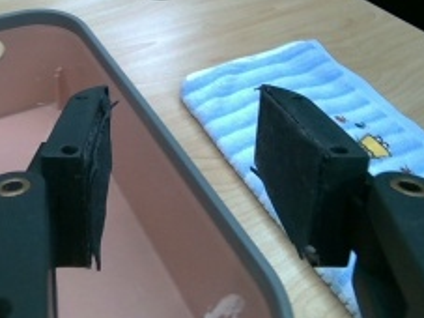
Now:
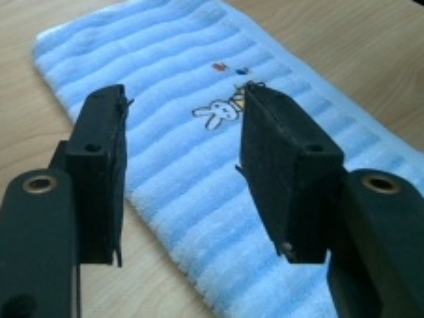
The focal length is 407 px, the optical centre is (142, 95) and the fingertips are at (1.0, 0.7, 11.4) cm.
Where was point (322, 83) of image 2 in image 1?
out of view
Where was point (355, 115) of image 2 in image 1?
out of view
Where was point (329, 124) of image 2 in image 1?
out of view
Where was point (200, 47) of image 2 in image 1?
[322, 100]
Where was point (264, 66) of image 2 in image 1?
[379, 122]
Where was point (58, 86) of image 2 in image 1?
[207, 120]
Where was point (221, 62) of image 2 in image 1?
[341, 115]
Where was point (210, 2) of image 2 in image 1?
[328, 63]
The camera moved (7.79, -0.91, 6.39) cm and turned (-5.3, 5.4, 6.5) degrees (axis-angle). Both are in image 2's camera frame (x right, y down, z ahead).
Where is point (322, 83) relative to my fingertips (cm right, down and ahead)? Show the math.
Match in image 1: out of view, so can't triangulate
Depth by eye ≈ 27.9 cm
Right of the camera = (x - centre x) × depth / focal length = (322 - 142) × 27.9 / 407 = 12.3 cm
Down from the camera = (y - centre y) × depth / focal length = (83 - 95) × 27.9 / 407 = -0.8 cm
From the fingertips = (right, down, depth) - fingertips = (12.3, -0.8, 27.9) - (1.0, 0.7, 11.4) = (11.3, -1.5, 16.5) cm
Would the fingertips close on that exact spot? no
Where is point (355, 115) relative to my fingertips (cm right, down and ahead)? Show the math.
Match in image 1: out of view, so can't triangulate
Depth by eye ≈ 26.2 cm
Right of the camera = (x - centre x) × depth / focal length = (355 - 142) × 26.2 / 407 = 13.7 cm
Down from the camera = (y - centre y) × depth / focal length = (115 - 95) × 26.2 / 407 = 1.3 cm
From the fingertips = (right, down, depth) - fingertips = (13.7, 1.3, 26.2) - (1.0, 0.7, 11.4) = (12.7, 0.6, 14.8) cm
Would the fingertips close on that exact spot? no
